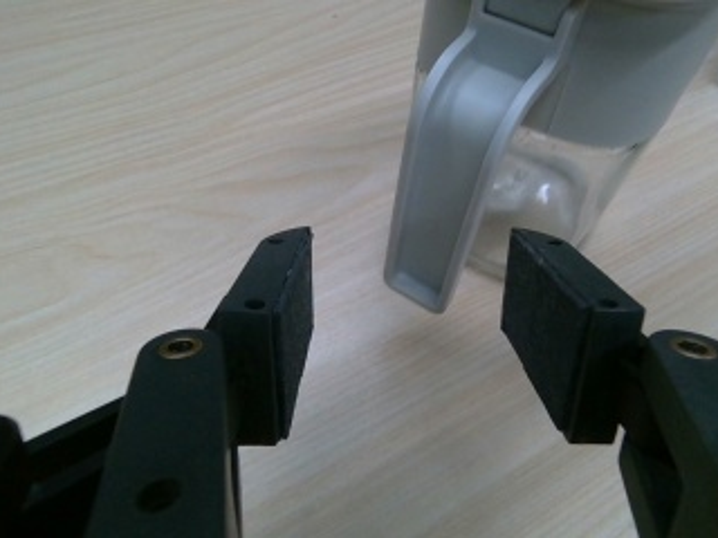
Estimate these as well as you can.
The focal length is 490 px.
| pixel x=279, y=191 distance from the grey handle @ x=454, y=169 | 10.6 centimetres |
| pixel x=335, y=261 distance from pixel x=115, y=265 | 8.0 centimetres |
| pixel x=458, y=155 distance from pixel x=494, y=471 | 9.1 centimetres |
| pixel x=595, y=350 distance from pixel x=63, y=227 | 19.0 centimetres |
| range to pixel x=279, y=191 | 20.2 centimetres |
